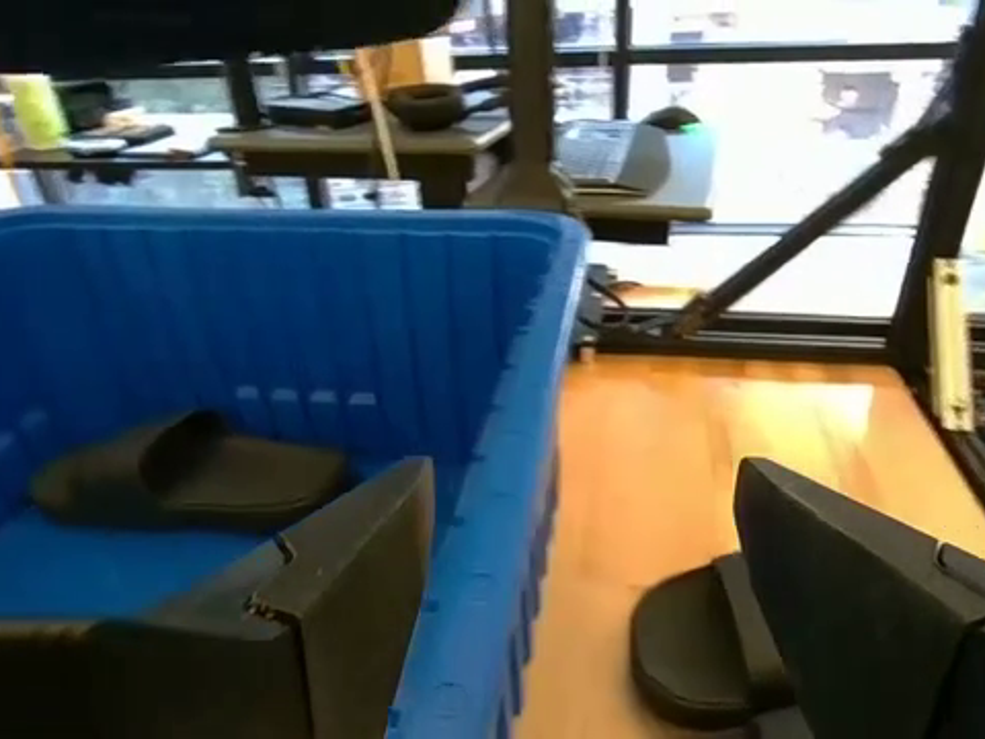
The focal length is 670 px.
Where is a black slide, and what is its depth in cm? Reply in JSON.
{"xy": [179, 475], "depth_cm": 40.4}
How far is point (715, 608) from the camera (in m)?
0.38
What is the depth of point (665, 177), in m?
1.01
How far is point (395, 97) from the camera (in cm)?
99.3
